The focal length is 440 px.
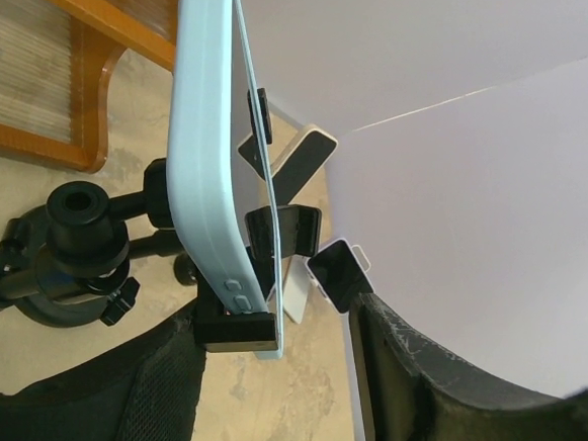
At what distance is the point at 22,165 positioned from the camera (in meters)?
0.381

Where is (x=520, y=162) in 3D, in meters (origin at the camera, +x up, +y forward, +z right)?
(0.111, 0.813, 0.434)

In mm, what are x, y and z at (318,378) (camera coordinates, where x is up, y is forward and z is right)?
(-276, 750, 43)

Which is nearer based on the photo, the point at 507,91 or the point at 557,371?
the point at 557,371

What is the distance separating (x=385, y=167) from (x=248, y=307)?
2.855ft

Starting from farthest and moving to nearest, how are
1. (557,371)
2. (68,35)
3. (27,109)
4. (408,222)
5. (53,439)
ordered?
(408,222) > (557,371) > (68,35) > (27,109) > (53,439)

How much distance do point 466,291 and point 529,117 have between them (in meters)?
0.357

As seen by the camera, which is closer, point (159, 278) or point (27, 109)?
point (27, 109)

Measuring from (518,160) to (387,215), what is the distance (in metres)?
0.278

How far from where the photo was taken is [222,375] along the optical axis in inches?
21.43

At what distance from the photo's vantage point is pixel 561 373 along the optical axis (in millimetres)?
720

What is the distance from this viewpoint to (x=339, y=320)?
87.3 centimetres

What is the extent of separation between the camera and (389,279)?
905mm

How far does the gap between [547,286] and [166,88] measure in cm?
70.6

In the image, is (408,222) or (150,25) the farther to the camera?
(408,222)

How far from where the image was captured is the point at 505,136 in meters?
0.835

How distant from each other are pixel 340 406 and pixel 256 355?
288 millimetres

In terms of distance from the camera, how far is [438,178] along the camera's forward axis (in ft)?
2.914

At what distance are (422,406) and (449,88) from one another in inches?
34.70

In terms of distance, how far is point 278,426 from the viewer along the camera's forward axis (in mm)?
626

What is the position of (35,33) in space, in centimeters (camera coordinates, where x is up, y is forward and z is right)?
(17.3, 41.5, -24.0)

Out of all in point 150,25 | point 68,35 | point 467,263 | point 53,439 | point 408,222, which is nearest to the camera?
point 53,439

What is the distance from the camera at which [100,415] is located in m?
0.069
